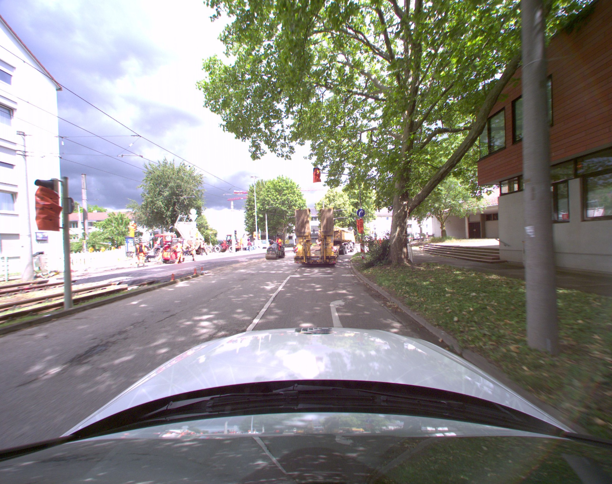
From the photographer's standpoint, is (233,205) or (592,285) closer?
(592,285)

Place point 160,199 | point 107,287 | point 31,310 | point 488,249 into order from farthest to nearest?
1. point 160,199
2. point 488,249
3. point 107,287
4. point 31,310

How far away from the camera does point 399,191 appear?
393 inches

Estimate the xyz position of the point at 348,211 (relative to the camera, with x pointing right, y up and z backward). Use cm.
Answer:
(943, 696, -5623)

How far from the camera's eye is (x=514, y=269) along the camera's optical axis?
8.92 metres

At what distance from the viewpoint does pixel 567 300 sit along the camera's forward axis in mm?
4373

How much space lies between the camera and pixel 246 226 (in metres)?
55.3

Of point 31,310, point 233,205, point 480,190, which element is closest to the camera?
point 31,310

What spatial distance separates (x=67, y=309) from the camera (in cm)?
556

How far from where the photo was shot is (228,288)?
7.91 metres

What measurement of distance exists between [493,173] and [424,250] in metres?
10.3

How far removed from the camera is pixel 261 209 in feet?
149

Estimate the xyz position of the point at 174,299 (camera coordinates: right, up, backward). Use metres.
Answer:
(-3.77, -1.61, -6.36)

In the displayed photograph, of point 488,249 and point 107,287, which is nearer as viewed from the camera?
point 107,287

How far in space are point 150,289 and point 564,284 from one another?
40.3 feet

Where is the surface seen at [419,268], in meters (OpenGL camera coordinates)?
(4.33, -1.08, -9.07)

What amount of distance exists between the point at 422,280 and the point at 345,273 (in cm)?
444

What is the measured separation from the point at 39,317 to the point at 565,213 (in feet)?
51.7

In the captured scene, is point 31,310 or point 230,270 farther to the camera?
point 230,270

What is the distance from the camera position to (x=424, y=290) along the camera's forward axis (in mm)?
5823

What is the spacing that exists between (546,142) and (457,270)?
6896 millimetres

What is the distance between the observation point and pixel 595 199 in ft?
25.4

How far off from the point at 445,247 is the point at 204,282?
58.0 feet
